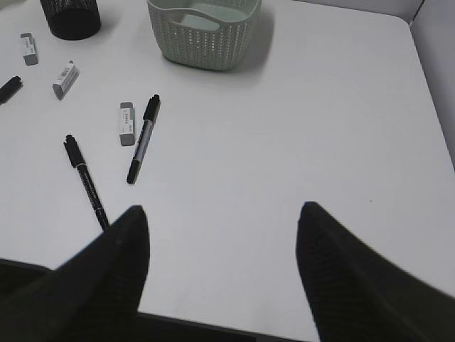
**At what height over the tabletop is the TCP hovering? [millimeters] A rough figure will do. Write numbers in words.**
Two hundred twenty-one millimetres.

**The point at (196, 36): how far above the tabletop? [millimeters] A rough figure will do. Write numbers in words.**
Sixty-two millimetres.

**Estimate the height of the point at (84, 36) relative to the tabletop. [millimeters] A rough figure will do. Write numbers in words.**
Zero millimetres.

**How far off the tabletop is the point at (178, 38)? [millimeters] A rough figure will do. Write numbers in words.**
Fifty-three millimetres.

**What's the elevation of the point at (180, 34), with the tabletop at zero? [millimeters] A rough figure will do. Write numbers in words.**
Fifty-nine millimetres.

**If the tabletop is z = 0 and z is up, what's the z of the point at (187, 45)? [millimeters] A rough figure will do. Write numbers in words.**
Forty-four millimetres.

